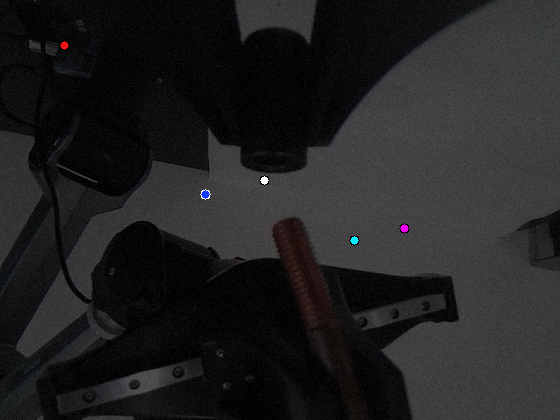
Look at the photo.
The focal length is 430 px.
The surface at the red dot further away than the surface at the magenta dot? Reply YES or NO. NO.
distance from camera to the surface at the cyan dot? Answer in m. 0.765
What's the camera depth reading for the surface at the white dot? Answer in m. 0.738
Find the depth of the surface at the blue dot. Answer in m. 0.757
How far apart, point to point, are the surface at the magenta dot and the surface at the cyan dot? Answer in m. 0.095
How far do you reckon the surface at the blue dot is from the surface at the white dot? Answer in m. 0.109
